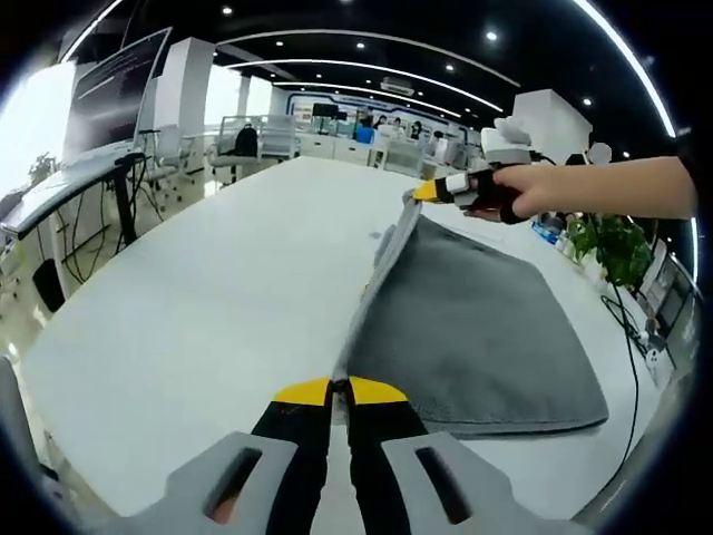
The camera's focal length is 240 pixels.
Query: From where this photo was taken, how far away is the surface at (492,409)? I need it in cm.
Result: about 15 centimetres
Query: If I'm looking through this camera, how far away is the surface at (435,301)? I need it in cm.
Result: about 25 centimetres
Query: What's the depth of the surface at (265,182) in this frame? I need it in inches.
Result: about 21 inches
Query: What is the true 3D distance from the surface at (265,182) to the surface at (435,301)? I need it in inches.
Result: about 19 inches
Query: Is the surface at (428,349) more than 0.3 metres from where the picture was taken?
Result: no
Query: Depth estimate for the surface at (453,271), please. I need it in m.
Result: about 0.32 metres
